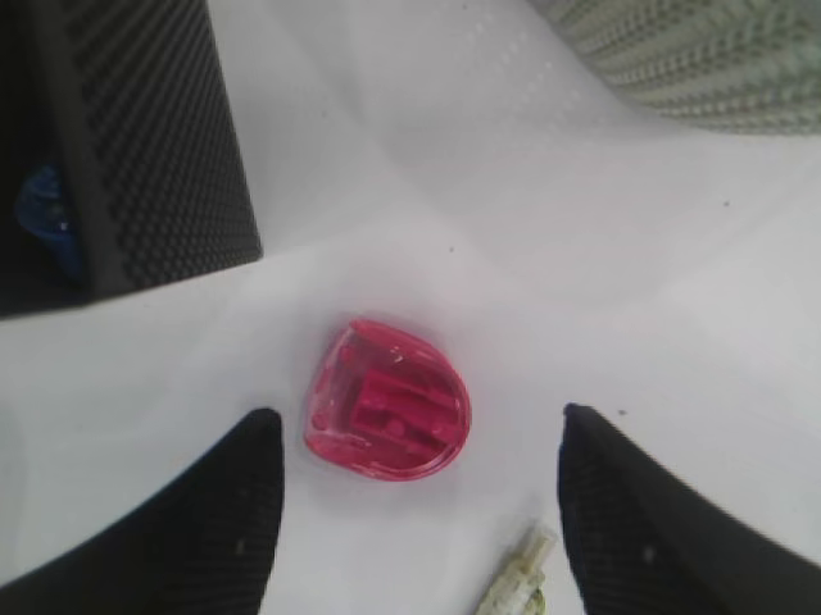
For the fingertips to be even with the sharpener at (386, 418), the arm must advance 3.4 centimeters.
